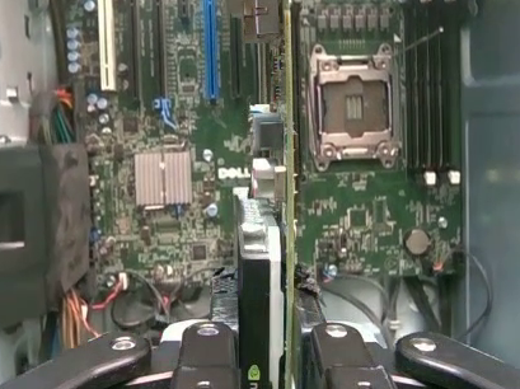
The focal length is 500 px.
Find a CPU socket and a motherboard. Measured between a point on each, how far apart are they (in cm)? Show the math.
CPU socket: pixel (351, 90), depth ≈ 41.0 cm
Motherboard: pixel (171, 87), depth ≈ 40.5 cm
Difference across the image ≈ 14.7 cm
Depth difference = 41.0 - 40.5 = 0.5 cm
Straight-line distance = √(difference across the image² + depth difference²) = √(14.7² + 0.5²) = 14.7 cm
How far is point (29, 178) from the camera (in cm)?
28.1
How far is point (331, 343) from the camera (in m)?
0.10
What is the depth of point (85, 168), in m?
0.37
